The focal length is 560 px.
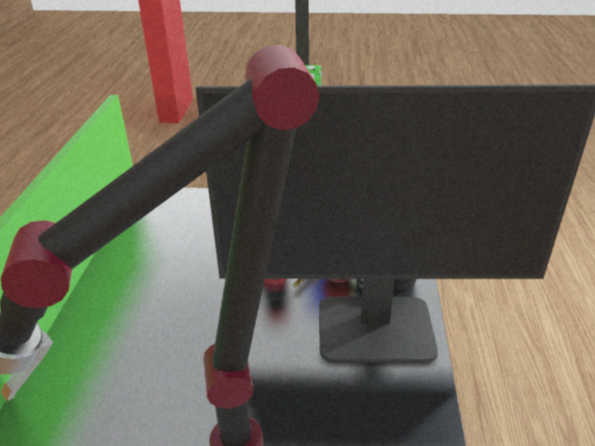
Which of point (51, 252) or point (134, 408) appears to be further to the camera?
point (134, 408)

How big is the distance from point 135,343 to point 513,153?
75.6 centimetres

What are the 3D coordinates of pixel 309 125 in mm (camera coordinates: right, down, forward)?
(18, -146, 847)

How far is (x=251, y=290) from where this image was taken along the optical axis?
67.7 cm

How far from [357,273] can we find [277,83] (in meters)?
0.55

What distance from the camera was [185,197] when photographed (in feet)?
4.93

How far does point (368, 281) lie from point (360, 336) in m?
0.11

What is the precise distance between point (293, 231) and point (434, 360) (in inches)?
14.05

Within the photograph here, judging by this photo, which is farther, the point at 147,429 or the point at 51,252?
the point at 147,429

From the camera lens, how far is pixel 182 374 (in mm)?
1013

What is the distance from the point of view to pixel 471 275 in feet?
3.31

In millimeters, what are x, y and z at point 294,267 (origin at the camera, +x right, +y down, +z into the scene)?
(-6, 79, 1006)

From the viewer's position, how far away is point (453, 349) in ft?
6.07

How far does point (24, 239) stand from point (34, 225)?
0.079 ft

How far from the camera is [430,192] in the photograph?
910 mm

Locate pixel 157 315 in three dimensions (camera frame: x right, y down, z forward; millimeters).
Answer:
(-283, 187, 1139)

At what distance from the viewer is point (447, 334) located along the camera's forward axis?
1.91 metres

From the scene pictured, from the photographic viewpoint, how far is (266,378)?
3.289 ft

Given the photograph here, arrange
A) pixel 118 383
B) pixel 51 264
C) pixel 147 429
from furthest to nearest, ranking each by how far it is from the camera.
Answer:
pixel 118 383, pixel 147 429, pixel 51 264

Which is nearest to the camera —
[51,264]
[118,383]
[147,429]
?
[51,264]

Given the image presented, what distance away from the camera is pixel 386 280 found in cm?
103.3

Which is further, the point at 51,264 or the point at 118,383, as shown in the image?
the point at 118,383

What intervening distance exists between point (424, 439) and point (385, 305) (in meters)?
0.26
